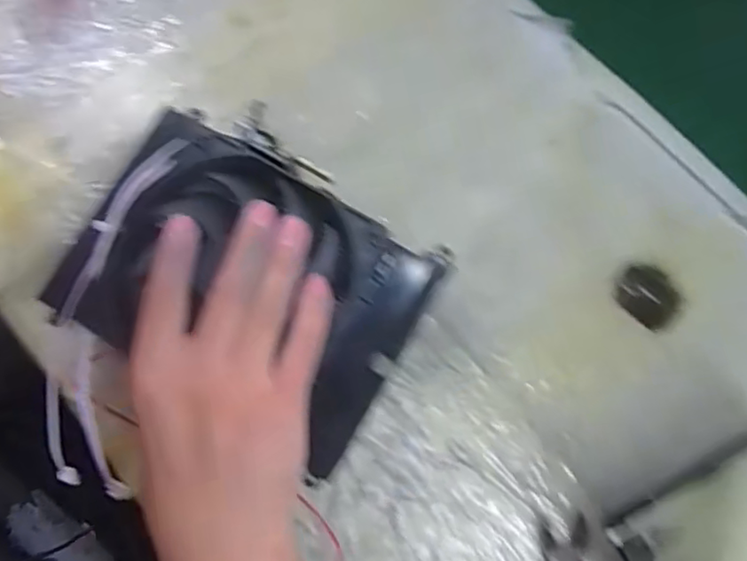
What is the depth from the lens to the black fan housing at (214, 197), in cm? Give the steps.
Opposite edges: (108, 194), (393, 362)
True size parallel to the image plane ≈ 17.3 cm
Size in the image = sqrt((393 - 108)^2 + (362 - 194)^2) = 331 px
Focal length ≈ 610 px
Depth = focal length * true size / size in the image = 610 * 17.3 / 331 = 31.9 cm
